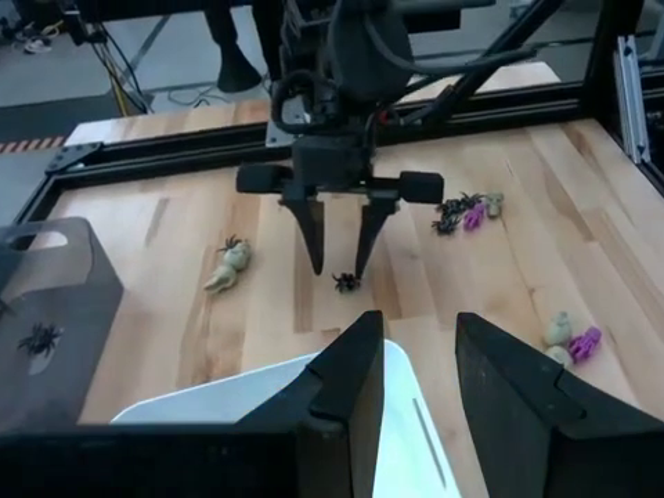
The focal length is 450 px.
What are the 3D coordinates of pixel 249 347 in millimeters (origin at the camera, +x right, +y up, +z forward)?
(-72, -88, 406)

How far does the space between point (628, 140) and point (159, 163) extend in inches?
23.31

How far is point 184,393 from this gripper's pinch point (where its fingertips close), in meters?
0.23

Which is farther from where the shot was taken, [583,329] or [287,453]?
[583,329]

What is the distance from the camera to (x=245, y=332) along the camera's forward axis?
1.376 feet

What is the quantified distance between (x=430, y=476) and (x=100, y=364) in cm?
30.7

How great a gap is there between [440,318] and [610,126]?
0.37 m

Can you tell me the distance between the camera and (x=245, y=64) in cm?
255.9

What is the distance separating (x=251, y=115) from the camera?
689mm

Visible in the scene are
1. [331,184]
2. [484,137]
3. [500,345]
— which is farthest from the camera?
[484,137]

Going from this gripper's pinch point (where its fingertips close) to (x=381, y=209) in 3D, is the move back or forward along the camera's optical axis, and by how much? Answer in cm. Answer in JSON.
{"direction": "forward", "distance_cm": 28.4}

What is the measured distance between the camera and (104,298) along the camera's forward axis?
17.49 inches

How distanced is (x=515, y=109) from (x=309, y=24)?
347 millimetres

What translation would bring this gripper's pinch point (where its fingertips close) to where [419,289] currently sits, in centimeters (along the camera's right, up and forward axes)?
(6.2, -1.9, 31.2)

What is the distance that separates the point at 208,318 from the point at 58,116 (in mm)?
2847

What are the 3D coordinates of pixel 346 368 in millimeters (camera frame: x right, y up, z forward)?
(3, -20, 74)

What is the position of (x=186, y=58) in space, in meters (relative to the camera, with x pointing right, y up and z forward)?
(-0.947, 1.249, 3.056)

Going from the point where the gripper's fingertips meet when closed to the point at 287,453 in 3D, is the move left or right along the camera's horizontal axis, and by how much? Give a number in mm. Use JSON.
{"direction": "left", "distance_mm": 25}

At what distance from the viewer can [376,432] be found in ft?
0.28

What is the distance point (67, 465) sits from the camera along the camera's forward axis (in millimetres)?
38

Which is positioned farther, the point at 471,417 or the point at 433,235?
the point at 433,235

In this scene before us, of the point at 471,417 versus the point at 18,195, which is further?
the point at 18,195

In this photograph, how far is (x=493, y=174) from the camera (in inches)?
20.39

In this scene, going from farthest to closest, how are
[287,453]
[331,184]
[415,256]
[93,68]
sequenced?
[93,68]
[415,256]
[331,184]
[287,453]

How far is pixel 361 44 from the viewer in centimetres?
31.3

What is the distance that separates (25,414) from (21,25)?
428.4 centimetres

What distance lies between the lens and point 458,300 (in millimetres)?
403
